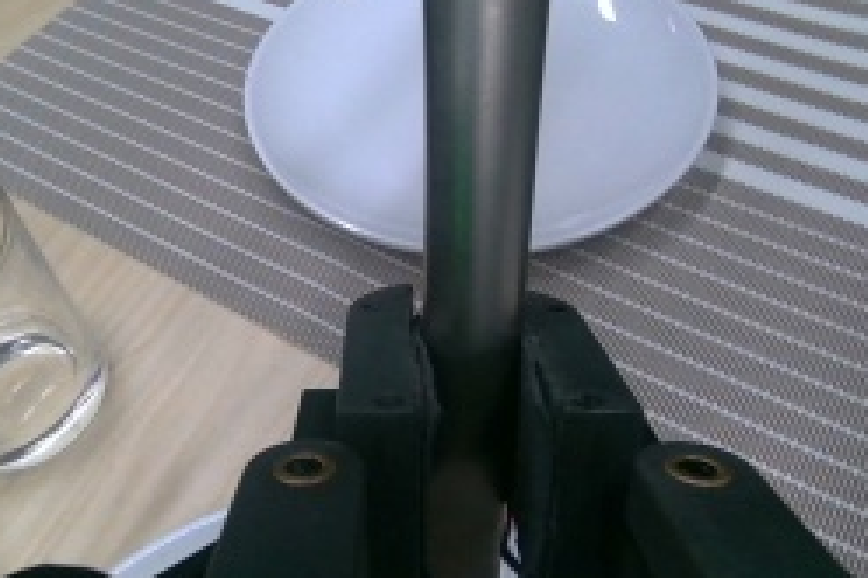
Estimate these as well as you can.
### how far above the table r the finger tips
The tips are 140mm up.

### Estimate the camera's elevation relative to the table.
The camera is at 240mm.

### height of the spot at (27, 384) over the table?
Its height is 42mm.

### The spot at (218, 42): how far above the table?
It's 0mm up.

